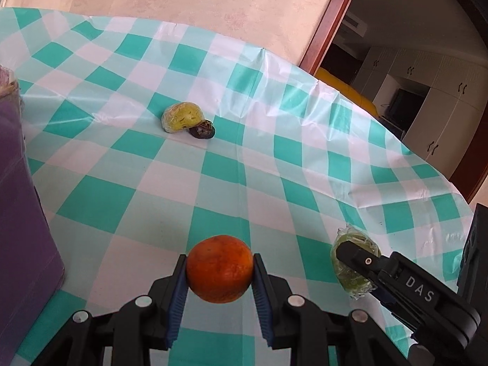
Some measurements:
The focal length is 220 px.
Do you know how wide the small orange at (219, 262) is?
3.3 cm

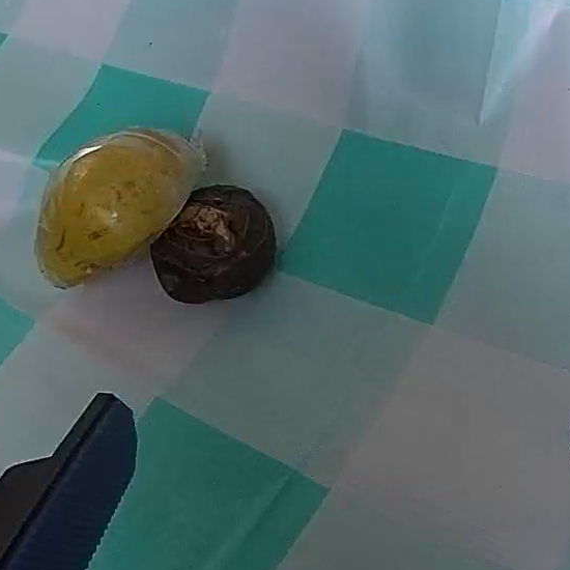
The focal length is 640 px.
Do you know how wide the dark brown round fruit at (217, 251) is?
3.2 cm

